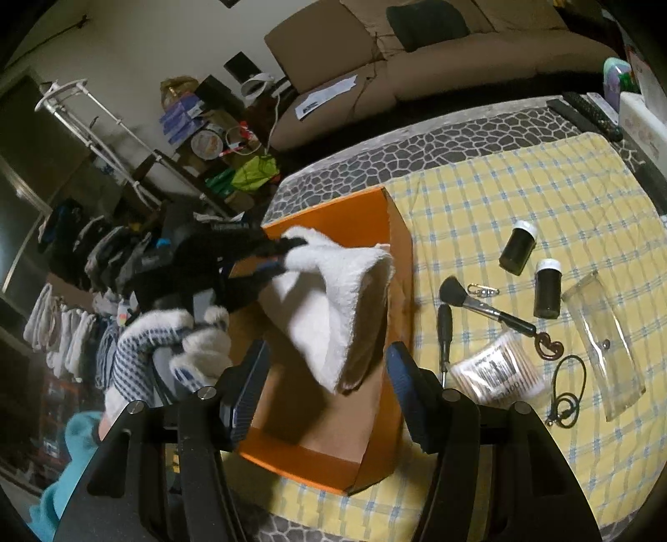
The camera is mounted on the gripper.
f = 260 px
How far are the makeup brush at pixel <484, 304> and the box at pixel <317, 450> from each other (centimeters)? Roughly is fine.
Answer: 25 centimeters
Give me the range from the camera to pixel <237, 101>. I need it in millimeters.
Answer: 1391 millimeters
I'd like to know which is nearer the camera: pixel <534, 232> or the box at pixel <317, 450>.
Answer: pixel <534, 232>
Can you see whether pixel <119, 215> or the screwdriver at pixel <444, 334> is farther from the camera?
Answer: pixel <119, 215>
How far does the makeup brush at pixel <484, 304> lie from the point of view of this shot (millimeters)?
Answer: 232 millimeters
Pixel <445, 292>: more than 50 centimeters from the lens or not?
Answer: no
